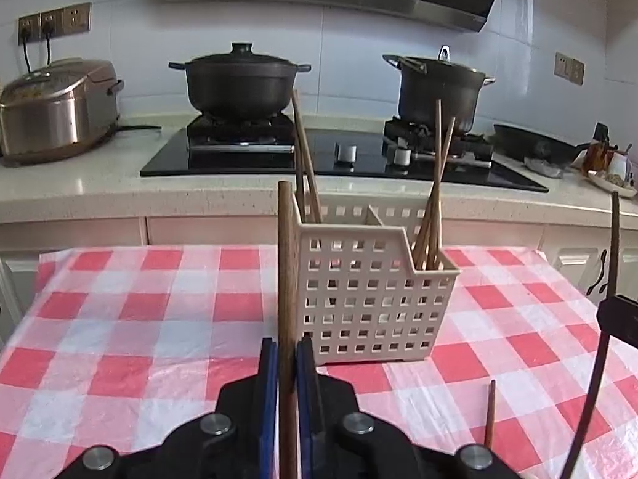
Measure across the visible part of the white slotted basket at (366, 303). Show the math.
Real size ≈ 16.0 cm
Edges: (375, 197), (378, 361)
Apparent size = √((378 - 375)² + (361 - 197)²) = 164 px
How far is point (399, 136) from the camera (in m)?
0.825
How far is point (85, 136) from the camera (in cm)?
71.0
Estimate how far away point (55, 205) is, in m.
0.498
